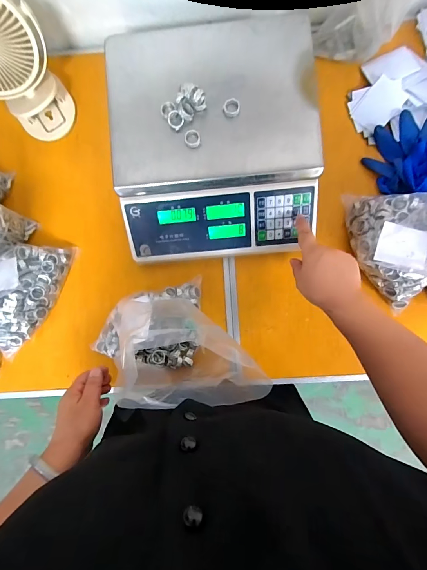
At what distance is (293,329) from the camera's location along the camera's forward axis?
1.684 feet

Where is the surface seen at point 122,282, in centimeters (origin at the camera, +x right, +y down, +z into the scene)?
(-15.6, -0.4, 53.2)

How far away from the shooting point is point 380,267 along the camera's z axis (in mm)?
452

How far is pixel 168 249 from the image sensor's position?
1.620ft

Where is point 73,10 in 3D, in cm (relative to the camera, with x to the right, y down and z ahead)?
(-22.3, -43.4, 49.0)

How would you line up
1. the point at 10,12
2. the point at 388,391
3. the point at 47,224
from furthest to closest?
the point at 47,224 > the point at 10,12 > the point at 388,391

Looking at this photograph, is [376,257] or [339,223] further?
[339,223]

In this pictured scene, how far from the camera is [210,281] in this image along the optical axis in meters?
0.520

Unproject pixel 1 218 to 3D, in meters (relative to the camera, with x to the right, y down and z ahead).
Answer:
(-0.329, -0.102, 0.479)

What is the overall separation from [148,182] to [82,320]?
26.0cm

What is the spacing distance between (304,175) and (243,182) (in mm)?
83

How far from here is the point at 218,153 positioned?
0.424 m

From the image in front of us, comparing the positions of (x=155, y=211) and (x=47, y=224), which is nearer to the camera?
(x=155, y=211)

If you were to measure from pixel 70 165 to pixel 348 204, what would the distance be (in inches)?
18.94

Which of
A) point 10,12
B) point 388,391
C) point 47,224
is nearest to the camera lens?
point 388,391

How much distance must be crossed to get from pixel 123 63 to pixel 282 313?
0.434 metres

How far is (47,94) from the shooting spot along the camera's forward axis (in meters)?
0.501

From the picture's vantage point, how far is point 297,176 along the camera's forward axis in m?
0.419

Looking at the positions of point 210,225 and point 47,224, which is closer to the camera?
point 210,225

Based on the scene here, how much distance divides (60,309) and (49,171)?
0.797ft

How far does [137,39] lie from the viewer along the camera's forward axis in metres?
0.425

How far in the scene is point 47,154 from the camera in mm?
540

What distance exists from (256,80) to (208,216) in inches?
7.59
